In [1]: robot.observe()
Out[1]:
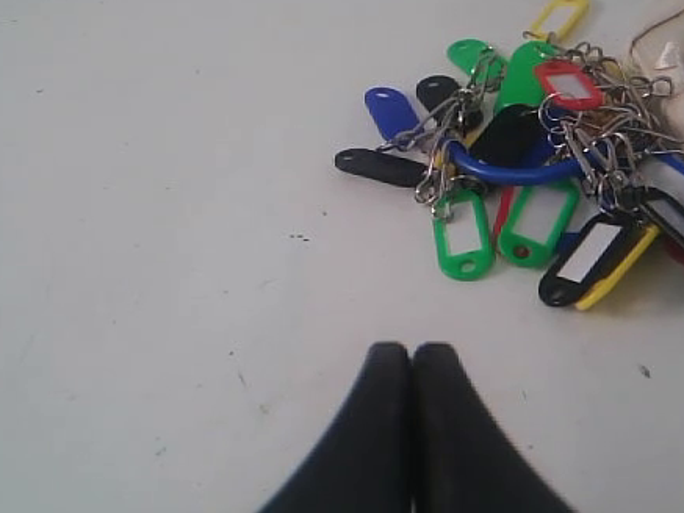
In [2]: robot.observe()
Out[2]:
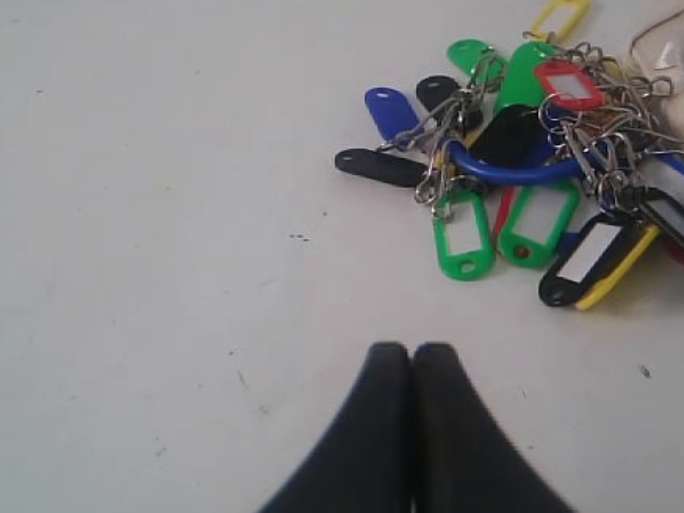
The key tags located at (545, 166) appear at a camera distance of 30.6 centimeters.
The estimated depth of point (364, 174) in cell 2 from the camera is 34.1 centimeters.
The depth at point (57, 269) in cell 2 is 34.2 centimeters.
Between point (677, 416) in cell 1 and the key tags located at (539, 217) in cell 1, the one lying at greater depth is the key tags located at (539, 217) in cell 1.
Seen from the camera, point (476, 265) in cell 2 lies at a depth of 29.8 centimeters.
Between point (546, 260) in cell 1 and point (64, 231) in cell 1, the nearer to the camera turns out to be point (546, 260) in cell 1.
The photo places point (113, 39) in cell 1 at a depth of 47.2 centimeters.
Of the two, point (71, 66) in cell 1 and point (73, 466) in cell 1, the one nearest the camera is point (73, 466) in cell 1.
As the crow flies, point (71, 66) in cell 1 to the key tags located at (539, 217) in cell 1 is 29.8 centimeters.
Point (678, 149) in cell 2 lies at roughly 30.4 centimeters from the camera.
